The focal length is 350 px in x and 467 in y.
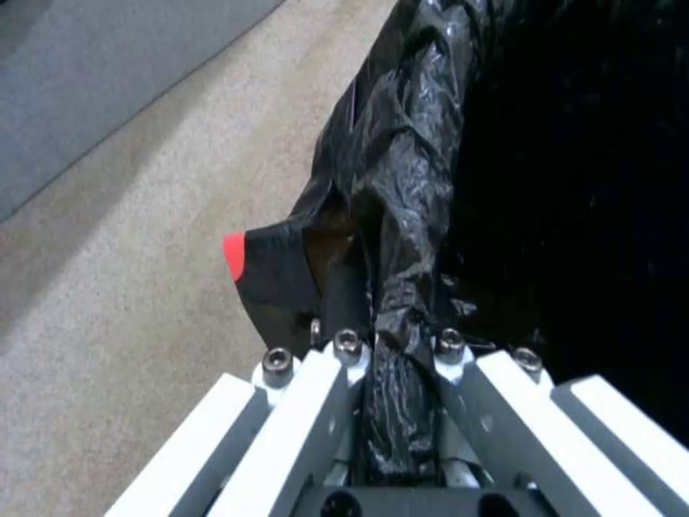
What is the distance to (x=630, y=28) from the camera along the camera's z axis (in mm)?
161

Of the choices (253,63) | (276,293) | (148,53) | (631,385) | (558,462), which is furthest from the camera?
(253,63)

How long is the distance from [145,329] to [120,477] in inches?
4.71

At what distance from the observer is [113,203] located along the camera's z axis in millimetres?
473

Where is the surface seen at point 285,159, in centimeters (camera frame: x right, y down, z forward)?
(-9.2, -11.3, 54.0)

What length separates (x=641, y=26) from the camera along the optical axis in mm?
160

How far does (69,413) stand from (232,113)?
379 mm

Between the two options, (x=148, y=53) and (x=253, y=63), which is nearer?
(x=148, y=53)

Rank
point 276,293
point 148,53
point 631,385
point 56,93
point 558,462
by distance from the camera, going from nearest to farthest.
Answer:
point 558,462, point 276,293, point 631,385, point 56,93, point 148,53

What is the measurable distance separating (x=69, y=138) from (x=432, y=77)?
0.539 meters

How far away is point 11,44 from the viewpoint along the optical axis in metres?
0.374

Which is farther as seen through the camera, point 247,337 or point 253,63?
point 253,63

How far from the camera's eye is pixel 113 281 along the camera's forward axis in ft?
1.405

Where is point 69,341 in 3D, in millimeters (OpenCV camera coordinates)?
(-314, 72, 393)

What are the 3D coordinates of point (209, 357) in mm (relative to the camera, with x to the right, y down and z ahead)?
(-157, 87, 403)

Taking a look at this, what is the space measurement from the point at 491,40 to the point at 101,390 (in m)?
0.437

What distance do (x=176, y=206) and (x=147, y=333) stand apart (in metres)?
0.142

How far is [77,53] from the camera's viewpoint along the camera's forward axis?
0.432 m

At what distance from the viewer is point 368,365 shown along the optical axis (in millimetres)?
92

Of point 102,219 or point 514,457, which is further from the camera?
point 102,219

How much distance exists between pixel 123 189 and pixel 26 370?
199 mm

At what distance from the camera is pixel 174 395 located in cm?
38.3

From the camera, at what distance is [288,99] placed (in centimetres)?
59.6
